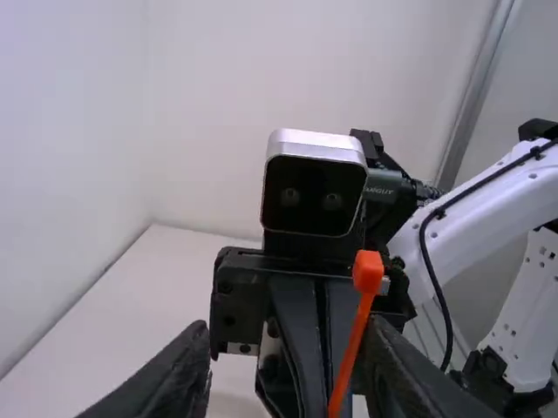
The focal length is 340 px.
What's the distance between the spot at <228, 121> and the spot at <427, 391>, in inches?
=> 35.1 inches.
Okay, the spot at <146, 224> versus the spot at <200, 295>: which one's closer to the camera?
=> The spot at <200, 295>.
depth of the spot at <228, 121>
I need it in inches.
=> 35.0 inches.
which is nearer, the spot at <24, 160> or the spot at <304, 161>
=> The spot at <304, 161>.
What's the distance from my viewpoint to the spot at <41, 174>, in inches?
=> 21.7 inches.
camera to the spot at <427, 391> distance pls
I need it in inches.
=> 2.3 inches.
